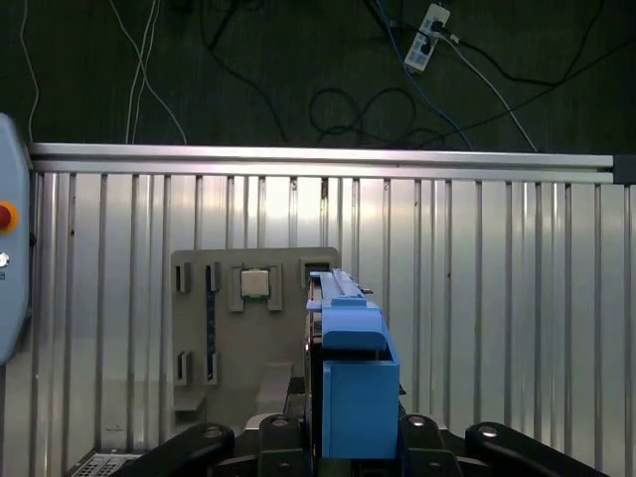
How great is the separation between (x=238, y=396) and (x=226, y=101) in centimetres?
111.8

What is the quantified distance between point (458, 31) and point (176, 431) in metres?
1.498

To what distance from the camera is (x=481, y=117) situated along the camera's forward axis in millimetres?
1378

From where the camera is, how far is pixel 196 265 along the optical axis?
1.590 feet

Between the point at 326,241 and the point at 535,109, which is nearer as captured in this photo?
the point at 326,241

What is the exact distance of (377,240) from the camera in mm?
506

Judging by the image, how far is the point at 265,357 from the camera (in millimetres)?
487

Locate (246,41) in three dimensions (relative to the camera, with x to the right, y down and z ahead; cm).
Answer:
(-23.8, -70.0, 135.8)

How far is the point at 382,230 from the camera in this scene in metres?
0.507

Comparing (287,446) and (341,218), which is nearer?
(287,446)

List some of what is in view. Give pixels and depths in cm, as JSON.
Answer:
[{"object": "counter", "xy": [497, 297], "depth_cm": 50.8}]

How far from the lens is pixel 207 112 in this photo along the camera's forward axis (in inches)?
53.16

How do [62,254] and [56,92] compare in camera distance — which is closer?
[62,254]

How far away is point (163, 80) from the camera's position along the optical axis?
1351 mm

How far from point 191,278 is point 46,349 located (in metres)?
0.206

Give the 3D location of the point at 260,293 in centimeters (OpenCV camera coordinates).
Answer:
(-6.6, 6.1, 47.8)

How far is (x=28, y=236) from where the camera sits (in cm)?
46.3

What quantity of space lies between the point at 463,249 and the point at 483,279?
46mm
